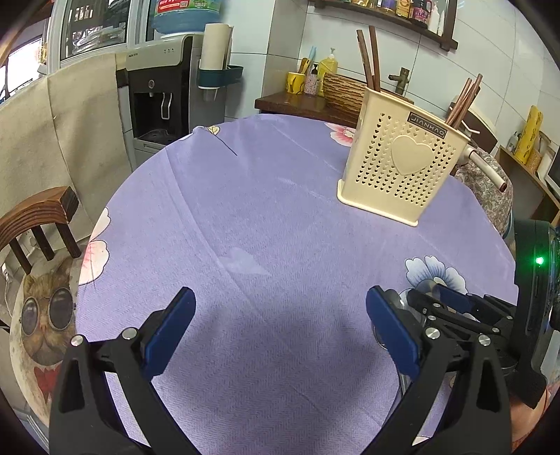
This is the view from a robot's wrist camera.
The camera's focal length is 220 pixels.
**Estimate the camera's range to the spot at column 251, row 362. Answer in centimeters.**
13.3

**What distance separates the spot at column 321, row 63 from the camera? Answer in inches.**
32.2

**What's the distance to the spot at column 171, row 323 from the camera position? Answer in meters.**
0.080

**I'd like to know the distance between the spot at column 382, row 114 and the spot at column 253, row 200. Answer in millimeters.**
183

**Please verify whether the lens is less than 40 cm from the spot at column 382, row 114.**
yes

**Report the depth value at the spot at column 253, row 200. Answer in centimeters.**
25.9

